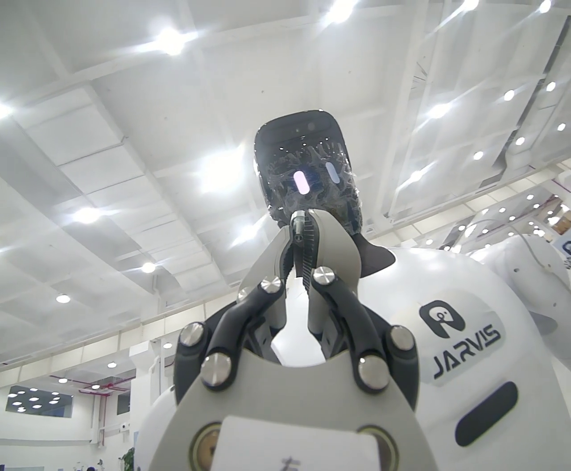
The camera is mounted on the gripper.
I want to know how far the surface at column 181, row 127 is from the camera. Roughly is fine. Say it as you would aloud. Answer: three hundred eighty-six centimetres
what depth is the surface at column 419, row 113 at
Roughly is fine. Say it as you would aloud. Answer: four hundred thirty-eight centimetres
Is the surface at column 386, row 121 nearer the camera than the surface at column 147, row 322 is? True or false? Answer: true
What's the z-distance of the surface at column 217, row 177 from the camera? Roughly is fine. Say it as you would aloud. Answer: four hundred twenty-six centimetres
